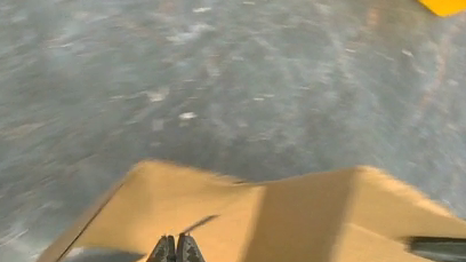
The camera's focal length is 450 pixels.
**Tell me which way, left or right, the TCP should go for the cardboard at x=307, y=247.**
Right

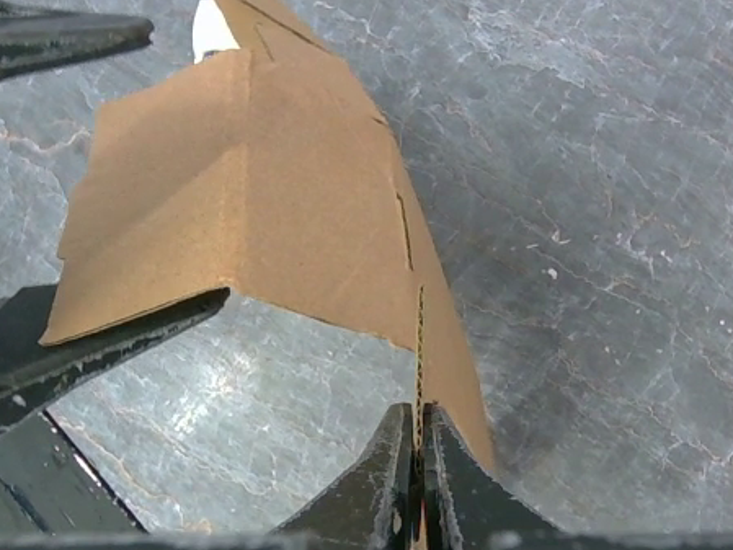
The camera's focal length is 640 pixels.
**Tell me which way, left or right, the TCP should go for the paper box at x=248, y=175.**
Left

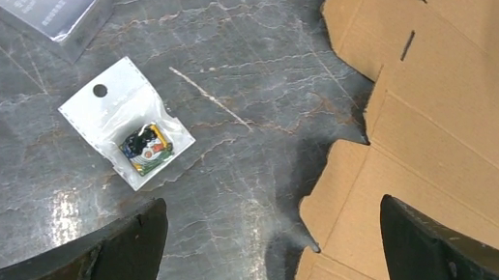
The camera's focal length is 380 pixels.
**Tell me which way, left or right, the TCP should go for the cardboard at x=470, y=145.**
Right

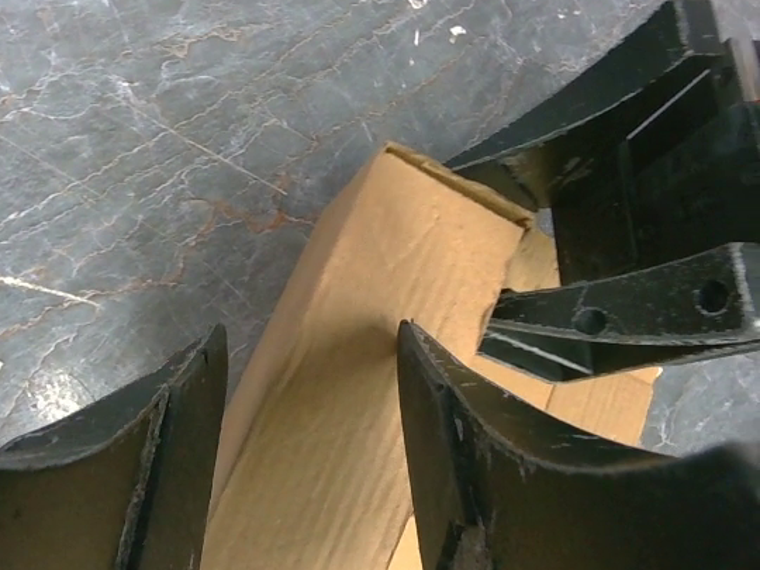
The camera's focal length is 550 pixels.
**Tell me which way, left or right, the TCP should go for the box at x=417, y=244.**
Right

